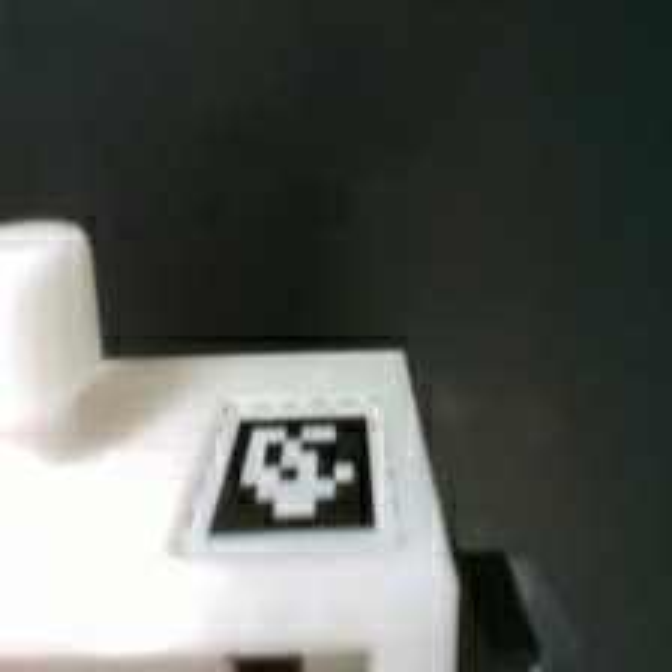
Which of these two is further from the camera: the spot at pixel (x=427, y=208), the spot at pixel (x=358, y=595)? Answer in JSON. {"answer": "spot at pixel (x=427, y=208)"}
depth of the spot at pixel (x=58, y=178)
Answer in millimetres. Answer in JSON. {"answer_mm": 127}
What's the distance from my viewpoint to the spot at pixel (x=163, y=79) (millimetres)? Answer in JSON. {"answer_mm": 122}
Can you estimate how far the spot at pixel (x=352, y=175) is from the spot at pixel (x=163, y=79) (millimetres)? Answer in JSON. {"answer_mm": 50}
Estimate depth: the spot at pixel (x=352, y=175). Answer in millimetres. Answer in JSON. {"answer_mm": 127}
i need the depth for the spot at pixel (x=364, y=142)
Answer in millimetres. Answer in JSON. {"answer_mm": 125}
how far the spot at pixel (x=364, y=142) from the spot at pixel (x=358, y=595)
Answer in millimetres. Answer in JSON. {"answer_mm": 86}
Tell me how far into the scene the spot at pixel (x=628, y=85) sits, measured from the camera. Answer in millimetres. Answer in JSON. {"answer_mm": 123}
